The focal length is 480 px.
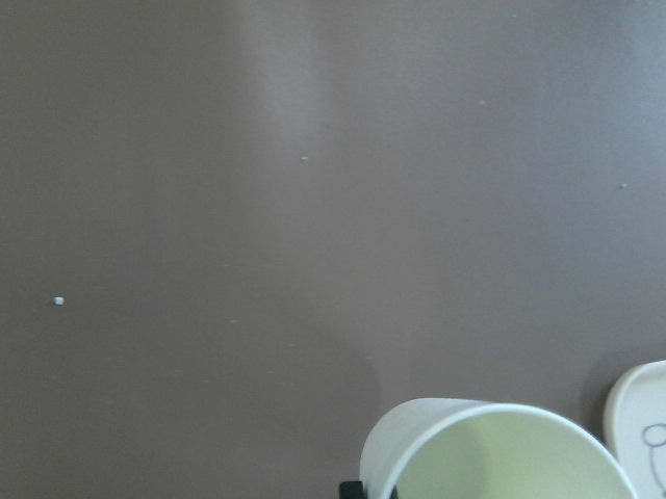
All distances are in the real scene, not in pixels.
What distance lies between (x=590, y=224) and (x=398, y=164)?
126mm

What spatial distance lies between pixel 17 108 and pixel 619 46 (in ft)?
1.22

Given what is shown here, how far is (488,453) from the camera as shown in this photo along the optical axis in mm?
209

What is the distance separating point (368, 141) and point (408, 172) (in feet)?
0.09

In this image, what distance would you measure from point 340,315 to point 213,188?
0.09 metres

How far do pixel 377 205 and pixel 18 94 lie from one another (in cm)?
19.3

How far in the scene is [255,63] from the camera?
0.27 meters

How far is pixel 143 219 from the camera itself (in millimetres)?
243

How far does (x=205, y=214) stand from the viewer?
25.0cm

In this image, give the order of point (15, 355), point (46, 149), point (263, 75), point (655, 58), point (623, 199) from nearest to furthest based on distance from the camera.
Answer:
point (15, 355)
point (46, 149)
point (263, 75)
point (623, 199)
point (655, 58)

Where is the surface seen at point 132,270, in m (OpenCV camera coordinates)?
(-0.098, 0.009, 0.237)

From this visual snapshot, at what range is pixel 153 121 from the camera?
25.4cm

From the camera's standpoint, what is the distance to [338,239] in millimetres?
261

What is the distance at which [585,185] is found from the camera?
0.30 meters

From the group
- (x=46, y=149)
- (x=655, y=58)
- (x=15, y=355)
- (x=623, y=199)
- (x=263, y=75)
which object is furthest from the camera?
(x=655, y=58)

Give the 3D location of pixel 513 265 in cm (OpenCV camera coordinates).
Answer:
(10.4, 0.8, 27.9)

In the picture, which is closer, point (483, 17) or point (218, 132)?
point (218, 132)

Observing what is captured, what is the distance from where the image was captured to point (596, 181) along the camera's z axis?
0.994 feet

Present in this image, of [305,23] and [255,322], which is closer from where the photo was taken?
[255,322]

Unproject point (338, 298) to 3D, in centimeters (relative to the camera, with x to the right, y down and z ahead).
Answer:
(0.3, 2.5, 25.5)

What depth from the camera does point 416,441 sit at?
7.07 inches

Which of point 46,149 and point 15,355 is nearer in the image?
point 15,355

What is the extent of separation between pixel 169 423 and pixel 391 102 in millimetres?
210
